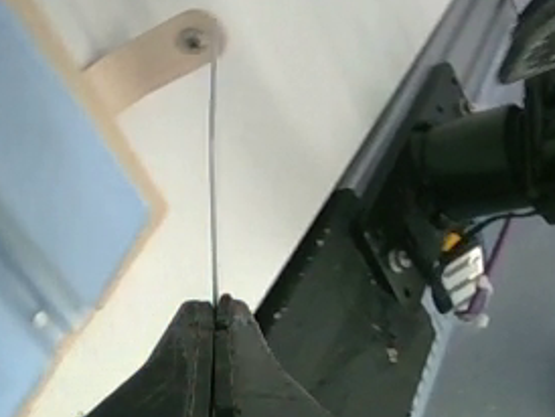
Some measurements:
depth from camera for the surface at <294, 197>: Somewhere near 39.1 cm.
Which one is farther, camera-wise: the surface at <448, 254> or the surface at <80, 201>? The farther one is the surface at <448, 254>.
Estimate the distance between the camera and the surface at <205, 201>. The camera is 33.1 cm from the surface at <205, 201>.
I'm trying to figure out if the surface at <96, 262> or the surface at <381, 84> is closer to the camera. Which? The surface at <96, 262> is closest.
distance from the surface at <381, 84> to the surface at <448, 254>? It comes to 11.1 cm.
